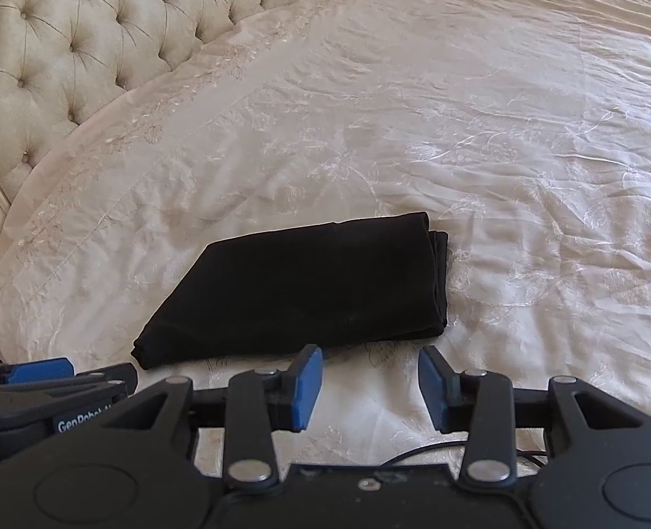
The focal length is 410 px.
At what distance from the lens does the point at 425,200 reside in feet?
1.641

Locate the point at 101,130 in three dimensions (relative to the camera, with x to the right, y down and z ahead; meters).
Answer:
(-0.565, -0.322, 0.858)

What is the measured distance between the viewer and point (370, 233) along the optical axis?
0.465 meters

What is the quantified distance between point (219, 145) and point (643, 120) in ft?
2.530

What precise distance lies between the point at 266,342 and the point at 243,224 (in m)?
0.233

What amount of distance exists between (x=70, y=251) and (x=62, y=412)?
60.4 cm

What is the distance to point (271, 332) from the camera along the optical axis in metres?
0.407

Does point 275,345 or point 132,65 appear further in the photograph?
point 132,65

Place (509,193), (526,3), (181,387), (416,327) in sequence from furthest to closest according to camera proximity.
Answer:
(526,3), (509,193), (416,327), (181,387)

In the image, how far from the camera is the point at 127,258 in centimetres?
59.5

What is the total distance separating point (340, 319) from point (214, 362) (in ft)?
0.467

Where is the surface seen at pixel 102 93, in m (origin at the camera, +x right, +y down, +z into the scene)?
(-0.616, -0.449, 0.908)

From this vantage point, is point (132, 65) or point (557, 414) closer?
point (557, 414)

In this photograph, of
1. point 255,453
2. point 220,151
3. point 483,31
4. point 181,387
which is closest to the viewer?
point 255,453

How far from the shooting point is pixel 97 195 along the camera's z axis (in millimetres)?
655

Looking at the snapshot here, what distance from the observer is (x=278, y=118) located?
77.8 cm

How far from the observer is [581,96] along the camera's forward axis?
23.33 inches

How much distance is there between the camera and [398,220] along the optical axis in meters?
0.455

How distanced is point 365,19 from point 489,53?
440 millimetres

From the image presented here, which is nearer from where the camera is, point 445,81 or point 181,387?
point 181,387

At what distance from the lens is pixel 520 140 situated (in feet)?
1.778

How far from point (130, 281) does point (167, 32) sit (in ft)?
2.845

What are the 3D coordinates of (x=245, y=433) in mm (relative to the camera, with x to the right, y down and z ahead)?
(-15, 31, 69)
